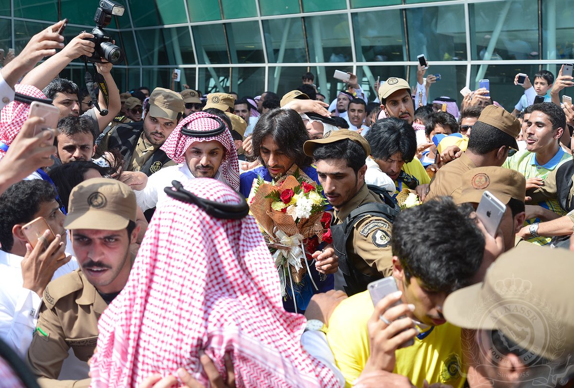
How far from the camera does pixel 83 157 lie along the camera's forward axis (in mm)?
4043

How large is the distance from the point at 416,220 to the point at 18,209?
203cm

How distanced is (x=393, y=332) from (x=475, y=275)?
368 millimetres

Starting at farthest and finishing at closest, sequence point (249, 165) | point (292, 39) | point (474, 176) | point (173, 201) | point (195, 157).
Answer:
point (292, 39), point (249, 165), point (195, 157), point (474, 176), point (173, 201)

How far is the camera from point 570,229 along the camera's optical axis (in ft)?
11.3

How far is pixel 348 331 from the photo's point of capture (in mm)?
1956

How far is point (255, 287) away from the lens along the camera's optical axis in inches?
71.9

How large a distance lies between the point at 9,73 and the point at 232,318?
2130 mm

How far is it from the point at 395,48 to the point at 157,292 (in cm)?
1223

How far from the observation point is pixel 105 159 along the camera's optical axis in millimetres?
4094

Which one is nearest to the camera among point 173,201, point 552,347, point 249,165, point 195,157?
point 552,347

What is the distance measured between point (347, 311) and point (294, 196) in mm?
1002

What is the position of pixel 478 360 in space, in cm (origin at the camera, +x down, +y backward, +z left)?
(58, -180, -67)

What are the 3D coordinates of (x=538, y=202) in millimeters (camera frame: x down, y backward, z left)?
(66, -4191, -2044)

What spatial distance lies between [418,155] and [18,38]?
12.9 m

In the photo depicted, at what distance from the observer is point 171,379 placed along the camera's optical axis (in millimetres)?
1619

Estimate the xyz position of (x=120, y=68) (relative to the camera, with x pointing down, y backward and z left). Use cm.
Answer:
(-430, -1767, 572)

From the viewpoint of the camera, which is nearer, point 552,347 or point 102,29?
point 552,347

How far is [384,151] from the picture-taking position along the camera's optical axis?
3.98 meters

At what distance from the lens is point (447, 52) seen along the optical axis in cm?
1211

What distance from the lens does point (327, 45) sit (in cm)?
1392

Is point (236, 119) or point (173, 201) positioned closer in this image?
point (173, 201)

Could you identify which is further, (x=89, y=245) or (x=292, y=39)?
(x=292, y=39)
